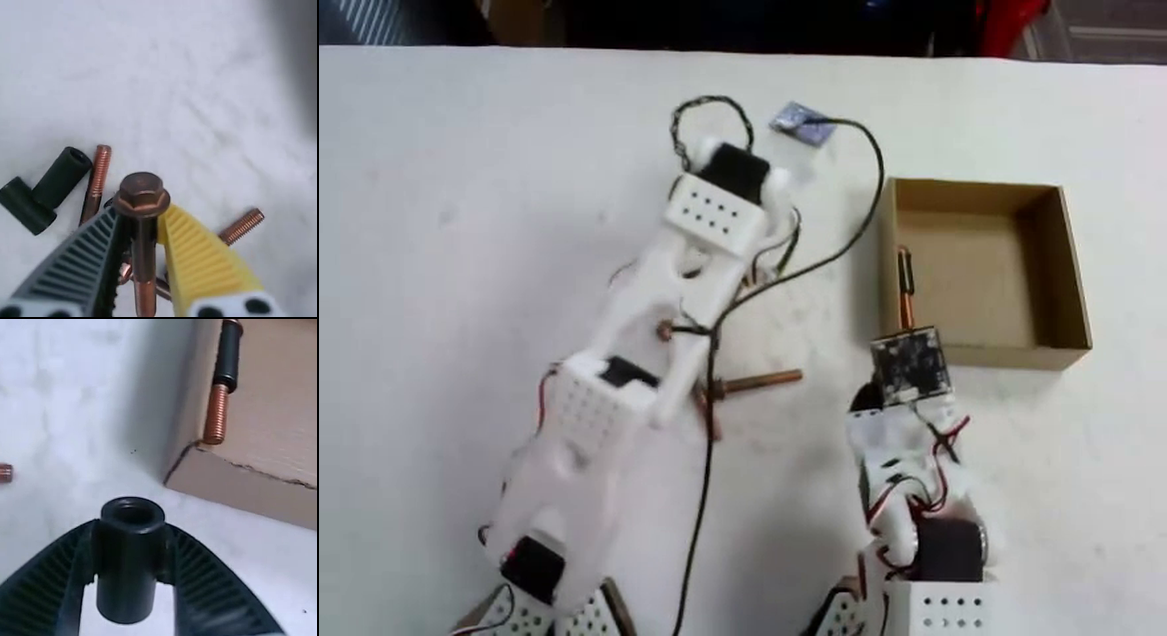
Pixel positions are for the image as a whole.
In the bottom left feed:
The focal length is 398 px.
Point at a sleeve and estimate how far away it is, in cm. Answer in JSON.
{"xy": [130, 560], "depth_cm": 12.0}
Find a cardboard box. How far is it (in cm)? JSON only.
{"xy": [276, 500], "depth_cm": 17.3}
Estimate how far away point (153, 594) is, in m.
0.13
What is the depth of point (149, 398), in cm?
21.1
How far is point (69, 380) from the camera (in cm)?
20.7
